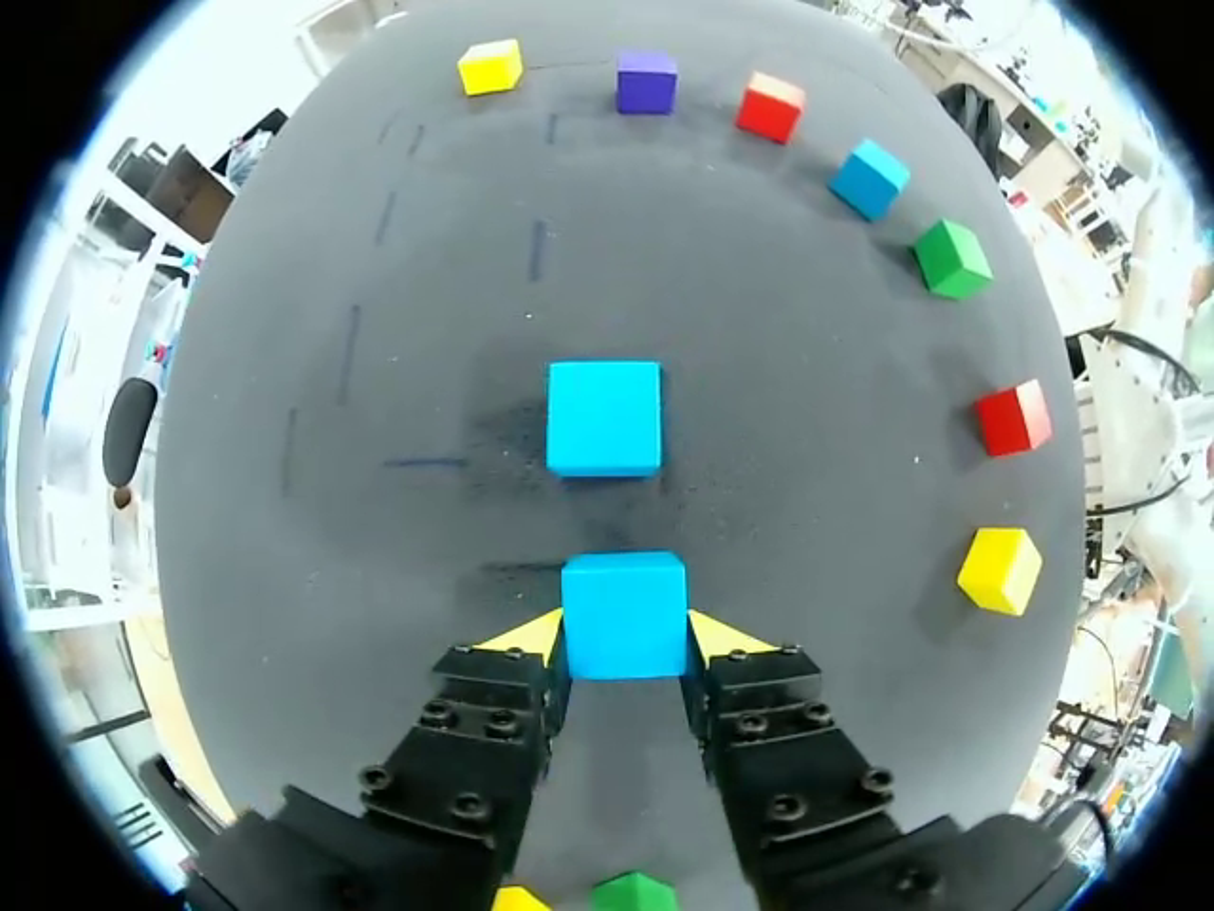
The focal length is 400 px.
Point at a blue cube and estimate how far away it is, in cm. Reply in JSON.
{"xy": [604, 403], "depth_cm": 10.8}
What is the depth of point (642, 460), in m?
0.11
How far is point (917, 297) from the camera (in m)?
0.15
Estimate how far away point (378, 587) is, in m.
0.13
